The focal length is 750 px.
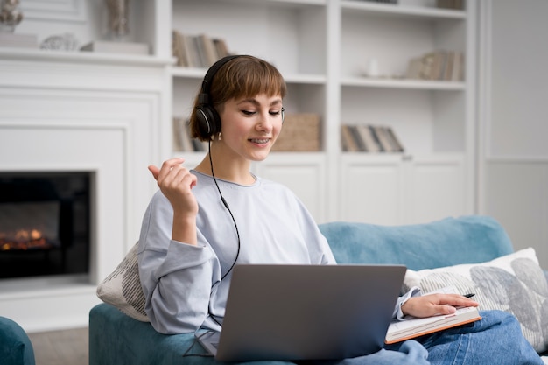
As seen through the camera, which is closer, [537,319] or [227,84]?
[227,84]

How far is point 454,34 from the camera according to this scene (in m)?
5.27

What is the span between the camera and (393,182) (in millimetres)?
4957

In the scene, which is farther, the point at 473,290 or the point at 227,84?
the point at 473,290

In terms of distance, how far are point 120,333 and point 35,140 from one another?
2256mm

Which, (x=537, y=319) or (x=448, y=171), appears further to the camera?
(x=448, y=171)

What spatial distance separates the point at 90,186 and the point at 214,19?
1374 millimetres

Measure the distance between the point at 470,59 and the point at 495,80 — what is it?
0.23 metres

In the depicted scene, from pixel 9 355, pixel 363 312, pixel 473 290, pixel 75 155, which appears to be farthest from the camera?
pixel 75 155

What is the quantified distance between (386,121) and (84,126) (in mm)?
2291

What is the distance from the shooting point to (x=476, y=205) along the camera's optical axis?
5.26 metres

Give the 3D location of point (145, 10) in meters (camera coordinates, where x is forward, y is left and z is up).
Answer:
(4.31, 0.74, 1.00)

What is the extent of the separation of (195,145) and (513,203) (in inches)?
87.0

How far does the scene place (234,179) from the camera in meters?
1.85

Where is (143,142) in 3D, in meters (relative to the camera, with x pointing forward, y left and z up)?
(4.05, 0.71, 0.22)

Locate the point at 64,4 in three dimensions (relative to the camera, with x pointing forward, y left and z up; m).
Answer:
(4.20, 1.18, 1.00)

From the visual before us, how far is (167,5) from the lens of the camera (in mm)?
4152

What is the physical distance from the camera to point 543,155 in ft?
16.1

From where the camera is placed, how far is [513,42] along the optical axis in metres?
5.07

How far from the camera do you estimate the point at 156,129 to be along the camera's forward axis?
408cm

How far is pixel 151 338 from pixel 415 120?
407cm

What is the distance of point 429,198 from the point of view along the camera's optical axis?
5.09 metres

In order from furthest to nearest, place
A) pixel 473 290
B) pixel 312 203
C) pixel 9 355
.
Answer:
pixel 312 203
pixel 473 290
pixel 9 355
